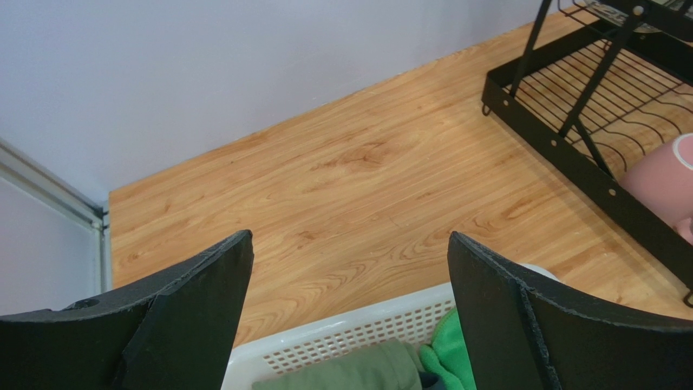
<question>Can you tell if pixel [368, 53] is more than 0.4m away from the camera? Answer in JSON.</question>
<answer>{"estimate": true}</answer>
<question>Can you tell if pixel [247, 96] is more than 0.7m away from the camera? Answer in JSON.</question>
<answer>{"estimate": false}</answer>
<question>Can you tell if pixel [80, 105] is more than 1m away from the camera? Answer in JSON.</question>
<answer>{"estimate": false}</answer>
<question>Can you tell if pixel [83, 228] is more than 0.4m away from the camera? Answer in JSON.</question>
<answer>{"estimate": true}</answer>
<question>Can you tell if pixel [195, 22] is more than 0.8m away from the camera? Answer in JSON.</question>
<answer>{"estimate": false}</answer>
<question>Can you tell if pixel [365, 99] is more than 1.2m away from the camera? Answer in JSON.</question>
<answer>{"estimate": false}</answer>
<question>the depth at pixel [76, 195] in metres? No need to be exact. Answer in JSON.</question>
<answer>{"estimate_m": 0.58}</answer>
